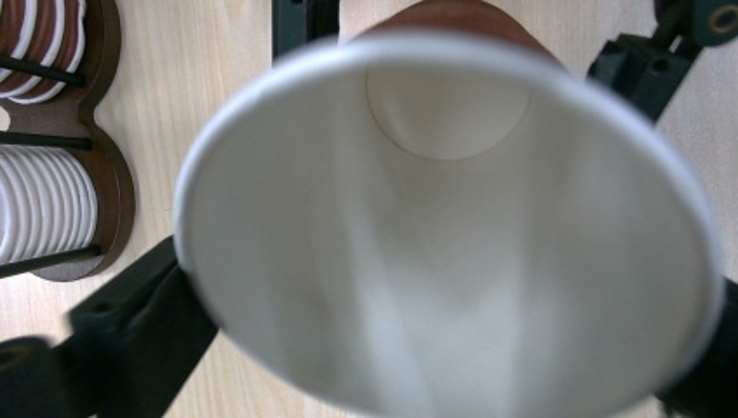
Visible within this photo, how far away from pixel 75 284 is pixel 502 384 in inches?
11.06

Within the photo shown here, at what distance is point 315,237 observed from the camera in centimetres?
9.9

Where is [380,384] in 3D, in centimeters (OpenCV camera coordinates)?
(0.3, 4.4, 9.5)

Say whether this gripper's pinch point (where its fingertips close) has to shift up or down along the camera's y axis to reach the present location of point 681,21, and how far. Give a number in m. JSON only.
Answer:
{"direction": "up", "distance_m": 0.040}

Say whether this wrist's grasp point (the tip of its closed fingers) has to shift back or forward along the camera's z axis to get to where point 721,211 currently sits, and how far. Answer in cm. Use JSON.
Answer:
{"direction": "forward", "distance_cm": 5.0}

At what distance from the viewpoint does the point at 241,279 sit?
3.21 inches

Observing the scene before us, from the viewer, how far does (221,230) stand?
0.238ft

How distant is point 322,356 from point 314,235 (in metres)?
0.03

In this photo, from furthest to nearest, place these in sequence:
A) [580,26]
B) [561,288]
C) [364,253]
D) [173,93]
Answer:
[173,93] → [580,26] → [364,253] → [561,288]

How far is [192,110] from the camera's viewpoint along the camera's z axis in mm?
220

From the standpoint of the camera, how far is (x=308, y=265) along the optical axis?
0.10 meters

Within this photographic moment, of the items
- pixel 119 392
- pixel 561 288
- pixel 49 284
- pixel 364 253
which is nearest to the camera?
pixel 119 392

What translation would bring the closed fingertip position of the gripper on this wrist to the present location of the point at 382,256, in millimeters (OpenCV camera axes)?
(-6, 7, 0)

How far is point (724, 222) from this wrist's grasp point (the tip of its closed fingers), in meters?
0.15

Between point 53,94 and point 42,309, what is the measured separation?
148 millimetres

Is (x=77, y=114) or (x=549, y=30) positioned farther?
(x=77, y=114)

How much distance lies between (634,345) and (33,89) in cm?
29.5

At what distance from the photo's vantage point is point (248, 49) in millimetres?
209

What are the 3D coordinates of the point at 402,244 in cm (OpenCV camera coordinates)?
(1.1, 1.1, 11.9)

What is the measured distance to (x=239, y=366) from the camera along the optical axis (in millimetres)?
228

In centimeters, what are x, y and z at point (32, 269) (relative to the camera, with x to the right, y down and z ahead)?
(-17.3, 3.1, 19.2)

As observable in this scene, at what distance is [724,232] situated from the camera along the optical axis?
6.45 inches

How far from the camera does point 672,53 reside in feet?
0.22

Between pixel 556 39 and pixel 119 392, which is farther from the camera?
pixel 556 39

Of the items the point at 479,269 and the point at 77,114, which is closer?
the point at 479,269

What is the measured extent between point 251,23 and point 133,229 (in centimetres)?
14.5
